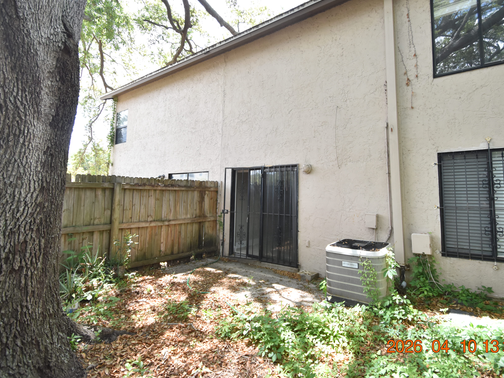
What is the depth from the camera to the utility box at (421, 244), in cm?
400.0
